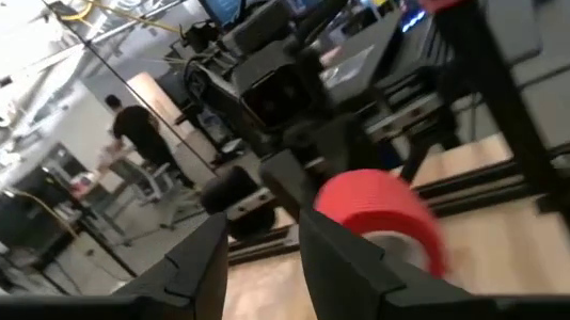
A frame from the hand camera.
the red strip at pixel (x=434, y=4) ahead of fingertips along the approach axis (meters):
0.34
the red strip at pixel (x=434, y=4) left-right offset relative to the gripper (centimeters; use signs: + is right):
22
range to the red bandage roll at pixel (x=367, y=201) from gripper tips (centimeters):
6
